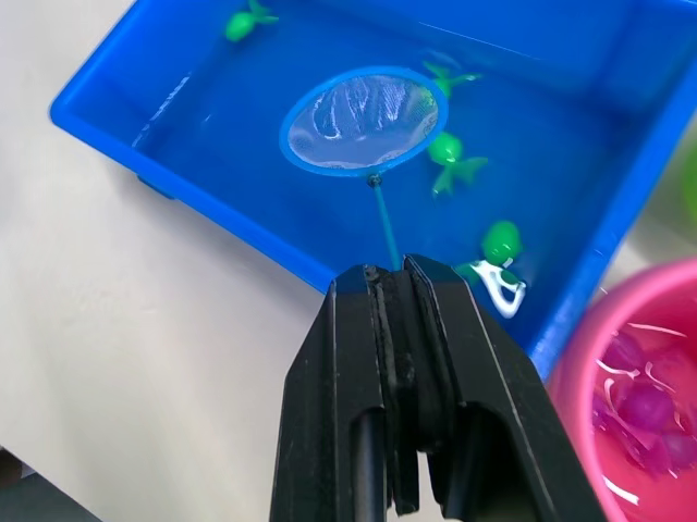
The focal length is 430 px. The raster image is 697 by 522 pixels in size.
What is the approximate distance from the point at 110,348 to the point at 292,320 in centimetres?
12.8

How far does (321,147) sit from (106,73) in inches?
5.83

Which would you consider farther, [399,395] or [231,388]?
[231,388]

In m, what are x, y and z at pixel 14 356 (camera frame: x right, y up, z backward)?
(-0.232, -0.068, -0.292)

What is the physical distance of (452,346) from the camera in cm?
6.1

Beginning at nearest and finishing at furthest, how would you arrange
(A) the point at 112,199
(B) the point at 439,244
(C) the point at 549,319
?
1. (C) the point at 549,319
2. (B) the point at 439,244
3. (A) the point at 112,199

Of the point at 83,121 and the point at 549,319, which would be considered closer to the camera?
the point at 549,319

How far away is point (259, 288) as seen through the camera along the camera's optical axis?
0.259 metres

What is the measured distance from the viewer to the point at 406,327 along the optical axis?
0.069m

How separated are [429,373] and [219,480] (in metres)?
0.217

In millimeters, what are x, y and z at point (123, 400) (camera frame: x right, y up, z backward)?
(-140, -89, -263)

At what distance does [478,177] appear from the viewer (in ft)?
0.729

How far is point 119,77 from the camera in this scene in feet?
0.823

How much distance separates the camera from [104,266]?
0.965 ft

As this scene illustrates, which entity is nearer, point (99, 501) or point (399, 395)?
point (399, 395)

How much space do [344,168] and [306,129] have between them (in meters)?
0.030

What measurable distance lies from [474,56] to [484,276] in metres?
0.129

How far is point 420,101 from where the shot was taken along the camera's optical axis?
0.192m

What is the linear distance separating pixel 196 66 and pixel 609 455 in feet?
1.064

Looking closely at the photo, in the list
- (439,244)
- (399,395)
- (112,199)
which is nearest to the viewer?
(399,395)

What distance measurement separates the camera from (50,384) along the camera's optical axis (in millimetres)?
279

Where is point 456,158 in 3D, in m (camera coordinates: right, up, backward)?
(0.057, 0.053, -0.224)

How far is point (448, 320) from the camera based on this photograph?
6.5cm
